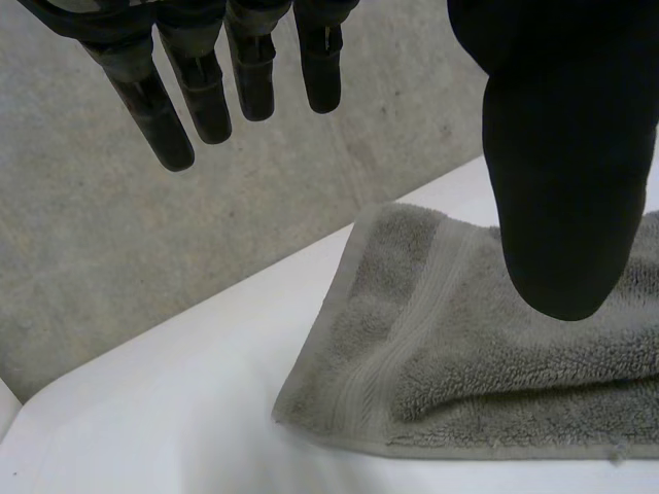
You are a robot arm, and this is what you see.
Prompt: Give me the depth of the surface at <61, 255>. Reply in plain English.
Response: About 0.528 m.

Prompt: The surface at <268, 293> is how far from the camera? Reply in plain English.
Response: Depth: 0.531 m.

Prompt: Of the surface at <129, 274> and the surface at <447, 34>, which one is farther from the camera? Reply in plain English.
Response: Probably the surface at <447, 34>.

